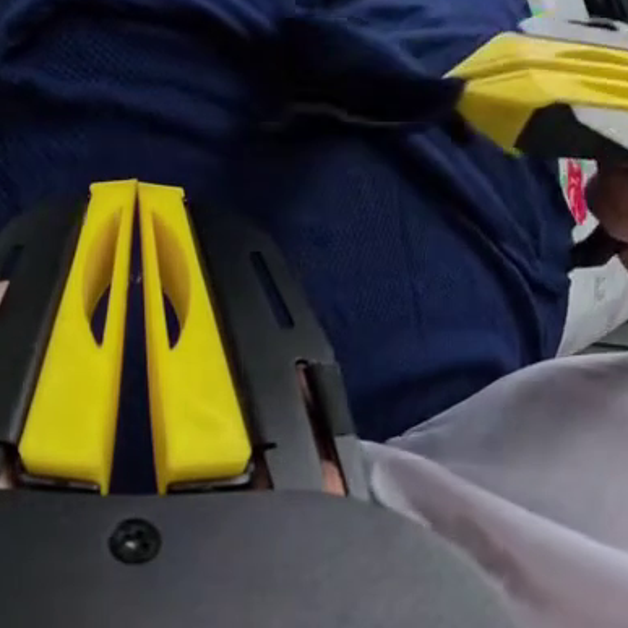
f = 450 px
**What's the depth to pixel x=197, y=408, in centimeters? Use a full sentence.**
The distance from the camera to pixel x=197, y=408 is 7.4 cm.

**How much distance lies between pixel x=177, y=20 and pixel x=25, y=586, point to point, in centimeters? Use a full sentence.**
The segment joining pixel x=177, y=20 and pixel x=25, y=586 has a length of 27.2 cm.

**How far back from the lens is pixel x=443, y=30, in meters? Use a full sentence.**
In camera coordinates, pixel x=443, y=30 has a depth of 0.351 m.

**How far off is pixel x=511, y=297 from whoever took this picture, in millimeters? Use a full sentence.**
From where the picture was taken, pixel x=511, y=297 is about 434 mm away.

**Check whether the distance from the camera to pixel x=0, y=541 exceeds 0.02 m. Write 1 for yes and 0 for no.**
1

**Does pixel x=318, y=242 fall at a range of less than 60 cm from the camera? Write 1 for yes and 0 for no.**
1

